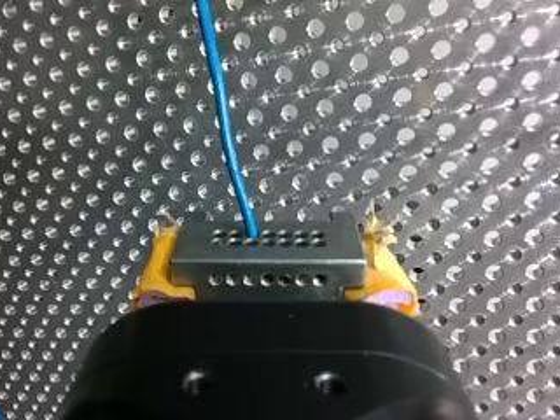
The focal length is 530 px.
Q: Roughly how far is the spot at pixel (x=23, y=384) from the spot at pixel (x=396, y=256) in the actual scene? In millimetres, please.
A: Approximately 340 mm
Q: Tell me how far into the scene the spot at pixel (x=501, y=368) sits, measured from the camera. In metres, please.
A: Approximately 0.332 m
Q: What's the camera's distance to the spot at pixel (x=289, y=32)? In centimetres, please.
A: Approximately 30.2 cm
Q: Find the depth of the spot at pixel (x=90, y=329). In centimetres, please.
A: Approximately 41.1 cm
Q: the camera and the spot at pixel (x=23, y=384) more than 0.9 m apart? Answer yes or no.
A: No
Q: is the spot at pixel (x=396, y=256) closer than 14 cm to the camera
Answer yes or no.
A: No
